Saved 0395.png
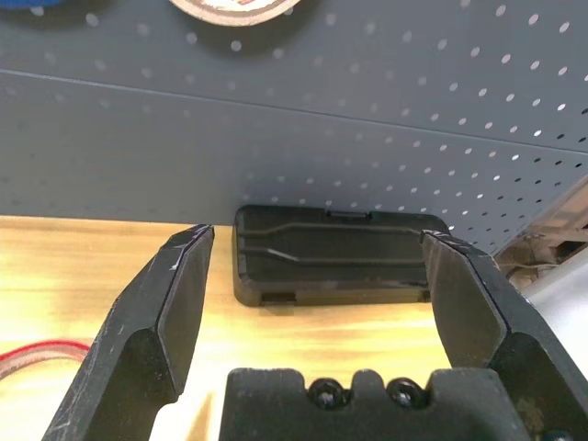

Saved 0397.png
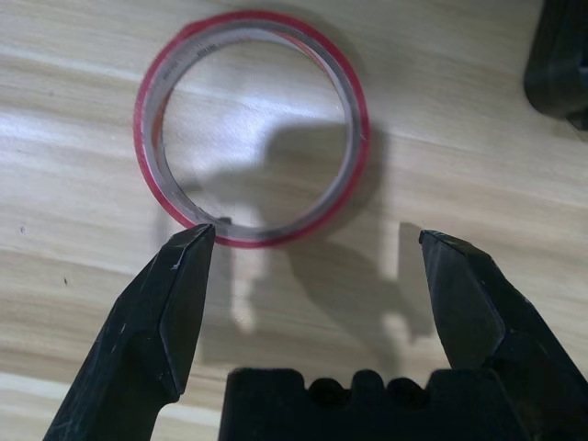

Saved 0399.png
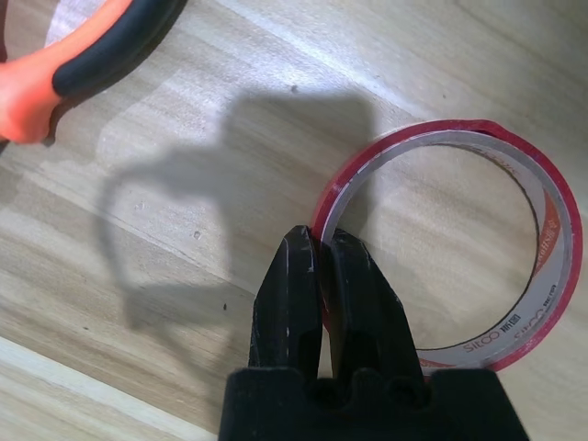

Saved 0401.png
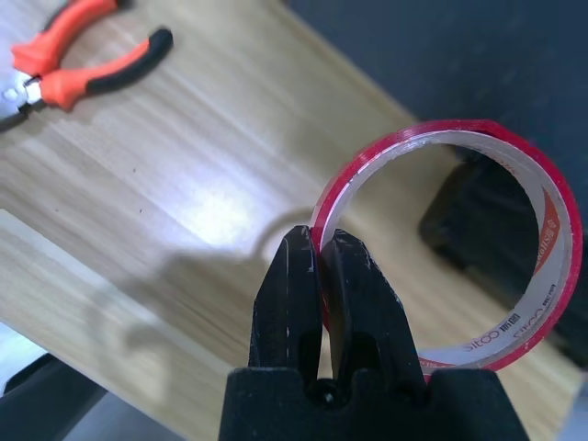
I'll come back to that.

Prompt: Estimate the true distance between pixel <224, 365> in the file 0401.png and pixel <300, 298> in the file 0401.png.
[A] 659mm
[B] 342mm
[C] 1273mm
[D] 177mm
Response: D

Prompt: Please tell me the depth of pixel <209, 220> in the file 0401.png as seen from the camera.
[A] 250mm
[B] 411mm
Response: A

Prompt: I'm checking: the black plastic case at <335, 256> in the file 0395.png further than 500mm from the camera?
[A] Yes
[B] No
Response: B

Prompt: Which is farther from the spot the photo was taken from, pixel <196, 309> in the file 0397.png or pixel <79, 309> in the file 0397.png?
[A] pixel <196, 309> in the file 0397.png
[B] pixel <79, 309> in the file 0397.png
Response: B

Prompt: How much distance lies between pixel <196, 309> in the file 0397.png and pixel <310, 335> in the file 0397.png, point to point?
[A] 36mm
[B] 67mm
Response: B

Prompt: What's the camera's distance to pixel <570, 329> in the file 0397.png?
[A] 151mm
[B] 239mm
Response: A

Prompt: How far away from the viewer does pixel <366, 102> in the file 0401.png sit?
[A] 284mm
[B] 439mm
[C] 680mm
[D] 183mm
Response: A

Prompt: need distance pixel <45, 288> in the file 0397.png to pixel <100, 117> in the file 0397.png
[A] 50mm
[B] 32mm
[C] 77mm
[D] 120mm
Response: C

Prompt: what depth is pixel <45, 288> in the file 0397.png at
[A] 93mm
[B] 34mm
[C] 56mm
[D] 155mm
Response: D

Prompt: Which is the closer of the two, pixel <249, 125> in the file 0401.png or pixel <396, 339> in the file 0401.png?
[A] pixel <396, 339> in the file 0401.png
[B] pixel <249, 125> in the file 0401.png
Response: A

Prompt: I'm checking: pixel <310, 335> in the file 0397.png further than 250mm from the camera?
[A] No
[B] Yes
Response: A

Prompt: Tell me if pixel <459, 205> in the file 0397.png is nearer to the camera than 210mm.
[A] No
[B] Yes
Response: B

